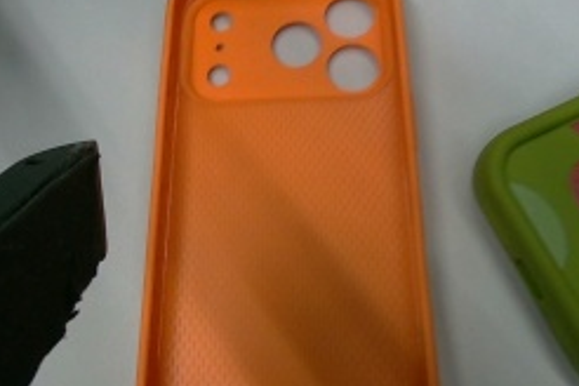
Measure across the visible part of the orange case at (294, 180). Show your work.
True size ~ 7.7 cm
Edge pixels: (154, 180), (417, 180)
Size in the image = 417 - 154 = 263 px
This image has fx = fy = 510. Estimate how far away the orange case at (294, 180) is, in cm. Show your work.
Distance = focal length * true size / size in the image = 510 * 7.7 / 263 = 14.9 cm
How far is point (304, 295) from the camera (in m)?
0.141
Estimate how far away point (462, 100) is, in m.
0.160
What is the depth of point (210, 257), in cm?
14.7
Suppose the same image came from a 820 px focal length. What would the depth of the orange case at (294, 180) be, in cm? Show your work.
Distance = focal length * true size / size in the image = 820 * 7.7 / 263 = 24.0 cm
